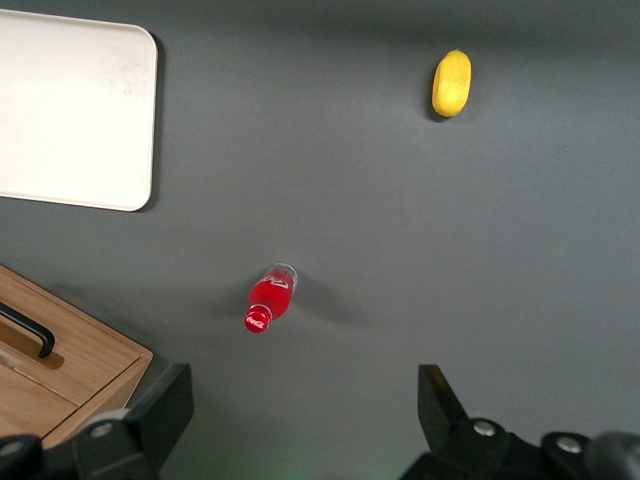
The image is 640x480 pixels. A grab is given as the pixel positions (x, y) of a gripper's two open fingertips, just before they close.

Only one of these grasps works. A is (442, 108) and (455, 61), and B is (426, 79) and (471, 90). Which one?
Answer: B

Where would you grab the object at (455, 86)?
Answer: [[425, 80], [472, 89]]

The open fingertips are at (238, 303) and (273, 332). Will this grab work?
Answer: Yes

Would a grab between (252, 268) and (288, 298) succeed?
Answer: No

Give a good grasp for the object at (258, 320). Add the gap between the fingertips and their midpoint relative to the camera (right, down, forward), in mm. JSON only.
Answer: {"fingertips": [[242, 303], [279, 323]], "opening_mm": 51, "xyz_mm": [-77, 88, 467]}

